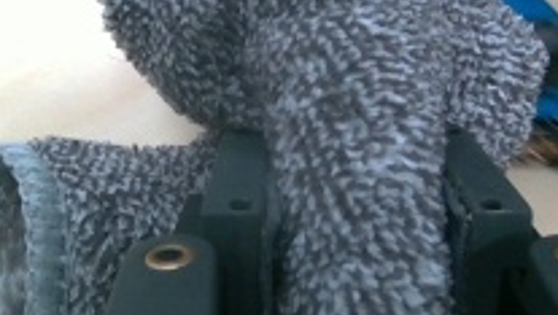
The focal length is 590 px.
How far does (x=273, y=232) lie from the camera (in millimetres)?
71

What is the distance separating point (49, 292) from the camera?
81 mm

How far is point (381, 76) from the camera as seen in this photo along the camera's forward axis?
71 millimetres

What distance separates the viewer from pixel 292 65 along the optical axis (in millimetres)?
75

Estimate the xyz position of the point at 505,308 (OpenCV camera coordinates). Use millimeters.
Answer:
(26, 17, 68)

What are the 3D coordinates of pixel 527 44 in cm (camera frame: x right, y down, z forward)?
(4.4, -2.0, 10.3)

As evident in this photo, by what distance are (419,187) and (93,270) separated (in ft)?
0.15

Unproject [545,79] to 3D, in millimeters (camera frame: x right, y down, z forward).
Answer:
(75, -22, 162)

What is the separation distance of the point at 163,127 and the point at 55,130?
0.121 feet

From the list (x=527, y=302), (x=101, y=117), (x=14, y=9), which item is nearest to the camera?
(x=527, y=302)

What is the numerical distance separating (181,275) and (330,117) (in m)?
0.03

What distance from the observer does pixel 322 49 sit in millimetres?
74

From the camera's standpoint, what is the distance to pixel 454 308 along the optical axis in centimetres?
6.8

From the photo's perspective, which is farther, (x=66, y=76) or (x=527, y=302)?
(x=66, y=76)

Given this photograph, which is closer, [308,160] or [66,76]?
[308,160]

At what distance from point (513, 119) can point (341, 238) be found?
47 millimetres

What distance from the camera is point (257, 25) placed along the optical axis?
82mm

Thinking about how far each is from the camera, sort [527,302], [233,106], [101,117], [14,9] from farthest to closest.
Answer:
[14,9] > [101,117] > [233,106] > [527,302]

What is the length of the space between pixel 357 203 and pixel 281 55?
24 millimetres

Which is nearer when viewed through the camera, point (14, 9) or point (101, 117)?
point (101, 117)

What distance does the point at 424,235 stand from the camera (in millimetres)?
65

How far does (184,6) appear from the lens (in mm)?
87
